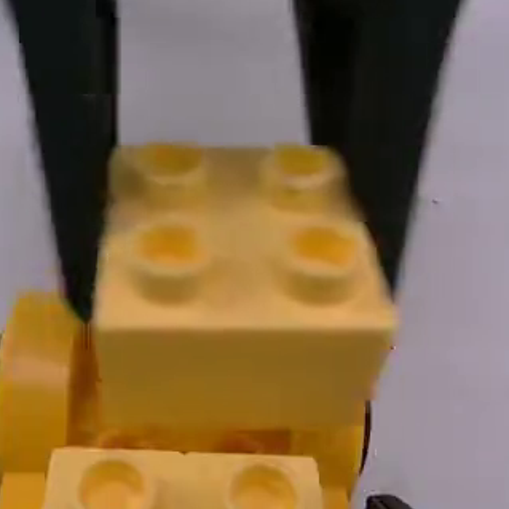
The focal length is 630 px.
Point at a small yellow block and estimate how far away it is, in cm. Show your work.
Pixel: (244, 291)
Endpoints: (96, 285), (387, 288)
Size in pixels = √((387 - 96)² + (288 - 285)²) = 291 px
Actual size ≈ 3.4 cm
Depth = focal length × actual size / size in pixels = 630 × 3.4 / 291 = 7.4 cm
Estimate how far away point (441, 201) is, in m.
0.180
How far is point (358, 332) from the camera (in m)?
0.071
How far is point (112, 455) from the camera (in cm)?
7.3
